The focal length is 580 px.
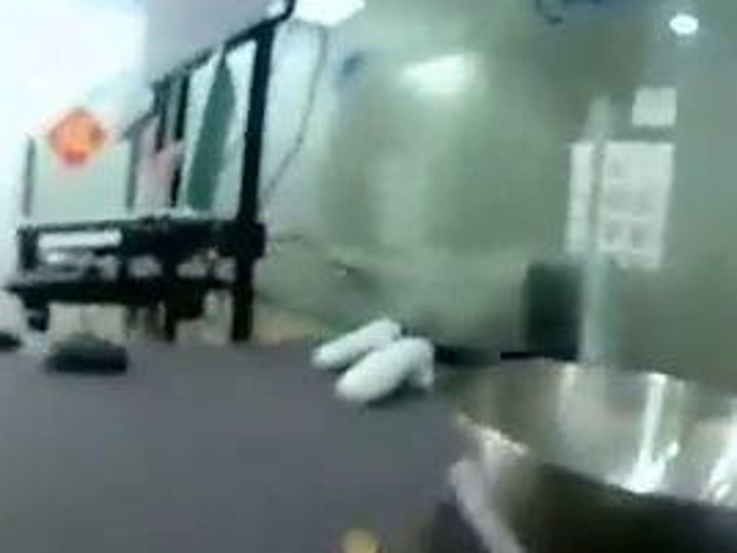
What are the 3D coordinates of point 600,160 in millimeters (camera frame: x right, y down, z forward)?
(283, -153, 667)

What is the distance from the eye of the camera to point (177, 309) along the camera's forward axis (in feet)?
5.344

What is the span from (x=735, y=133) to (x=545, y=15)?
0.328m

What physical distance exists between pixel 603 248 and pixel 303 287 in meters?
0.783

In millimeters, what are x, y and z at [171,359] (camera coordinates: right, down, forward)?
(-223, 88, 624)

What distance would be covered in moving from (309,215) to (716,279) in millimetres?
921

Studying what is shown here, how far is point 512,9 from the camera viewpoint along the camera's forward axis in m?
0.778

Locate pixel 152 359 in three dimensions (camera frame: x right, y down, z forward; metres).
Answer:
(-0.248, 0.088, 0.627)

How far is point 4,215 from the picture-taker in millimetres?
3184

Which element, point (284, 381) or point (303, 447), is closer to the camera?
point (303, 447)

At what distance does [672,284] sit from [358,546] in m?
0.492

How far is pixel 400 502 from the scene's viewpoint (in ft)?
1.039

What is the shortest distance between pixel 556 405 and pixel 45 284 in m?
1.655

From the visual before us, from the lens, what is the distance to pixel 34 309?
1.568m

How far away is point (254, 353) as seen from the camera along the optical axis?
2.253ft

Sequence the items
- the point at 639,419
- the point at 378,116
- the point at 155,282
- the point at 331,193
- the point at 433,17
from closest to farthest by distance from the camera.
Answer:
1. the point at 639,419
2. the point at 433,17
3. the point at 378,116
4. the point at 331,193
5. the point at 155,282

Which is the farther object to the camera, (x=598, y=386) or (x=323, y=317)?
(x=323, y=317)

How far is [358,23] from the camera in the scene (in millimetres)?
1128

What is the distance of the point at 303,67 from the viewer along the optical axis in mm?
1324

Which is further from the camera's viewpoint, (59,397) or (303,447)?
(59,397)

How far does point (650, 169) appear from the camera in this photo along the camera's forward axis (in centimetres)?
60.6

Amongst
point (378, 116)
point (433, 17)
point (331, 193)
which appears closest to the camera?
point (433, 17)

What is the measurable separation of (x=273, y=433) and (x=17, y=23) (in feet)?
12.419
